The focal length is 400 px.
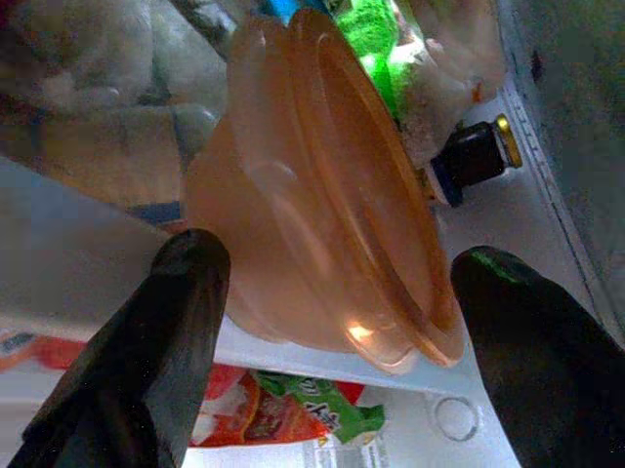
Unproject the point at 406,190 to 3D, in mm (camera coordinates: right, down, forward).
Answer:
(40, -19, 176)

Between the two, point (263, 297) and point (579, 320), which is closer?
point (579, 320)

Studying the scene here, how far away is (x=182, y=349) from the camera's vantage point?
2.69 inches

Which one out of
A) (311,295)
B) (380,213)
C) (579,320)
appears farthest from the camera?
(380,213)

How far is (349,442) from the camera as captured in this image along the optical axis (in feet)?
1.423

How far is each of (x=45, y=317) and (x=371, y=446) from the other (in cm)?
46.9

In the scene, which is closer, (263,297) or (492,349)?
(492,349)

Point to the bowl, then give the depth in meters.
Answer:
[322, 206], 0.080 meters

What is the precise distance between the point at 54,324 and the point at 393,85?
34.2 centimetres

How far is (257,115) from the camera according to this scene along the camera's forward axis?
0.082m

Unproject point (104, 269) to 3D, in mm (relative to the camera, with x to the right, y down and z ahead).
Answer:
(-46, 8, 85)

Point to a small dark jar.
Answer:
(475, 157)

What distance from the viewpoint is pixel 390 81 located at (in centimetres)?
35.7

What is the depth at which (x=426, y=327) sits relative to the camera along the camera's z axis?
10.2 cm

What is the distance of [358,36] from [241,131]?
0.970 ft

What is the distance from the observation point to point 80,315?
0.081 m

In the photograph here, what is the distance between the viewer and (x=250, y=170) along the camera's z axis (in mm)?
83

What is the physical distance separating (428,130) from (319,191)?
0.334 m

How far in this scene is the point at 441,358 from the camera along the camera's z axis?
107mm
